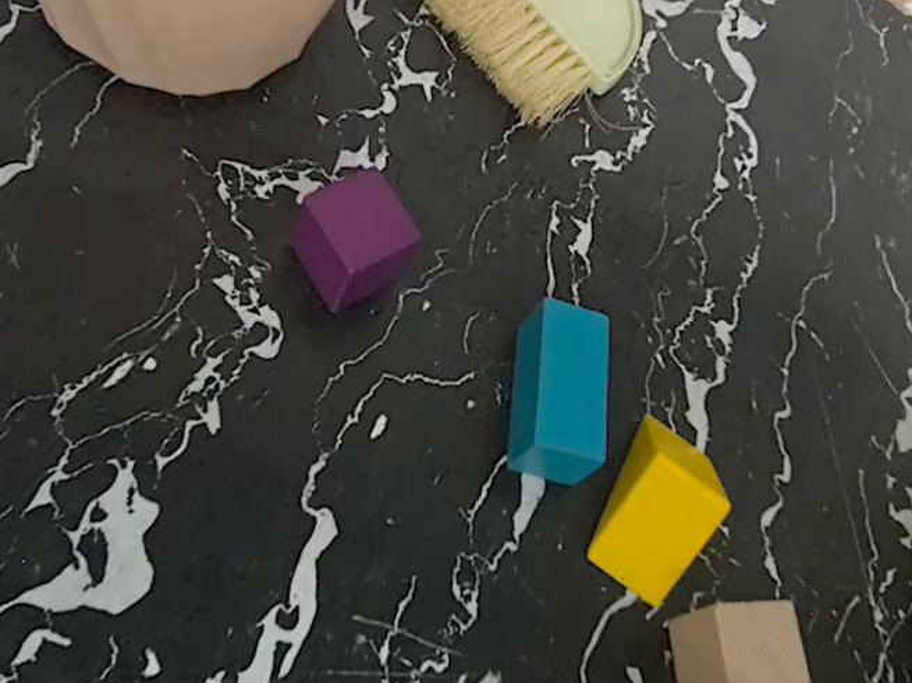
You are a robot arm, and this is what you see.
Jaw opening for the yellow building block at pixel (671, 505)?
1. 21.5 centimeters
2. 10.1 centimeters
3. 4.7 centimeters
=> 3
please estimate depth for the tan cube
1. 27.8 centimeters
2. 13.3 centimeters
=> 1
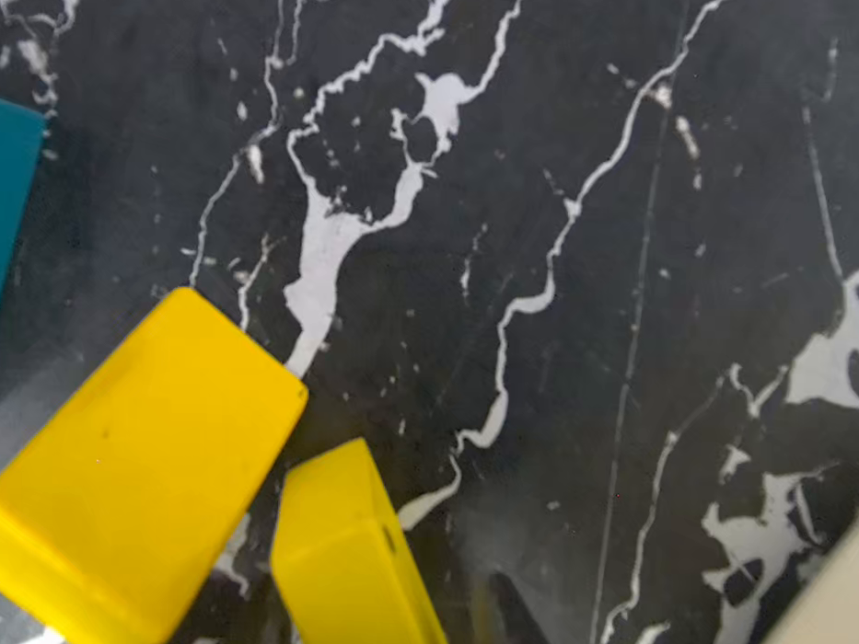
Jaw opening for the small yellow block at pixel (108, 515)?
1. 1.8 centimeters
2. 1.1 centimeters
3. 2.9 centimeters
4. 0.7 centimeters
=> 3
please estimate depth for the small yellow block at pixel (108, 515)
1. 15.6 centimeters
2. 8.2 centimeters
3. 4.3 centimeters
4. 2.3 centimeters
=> 2
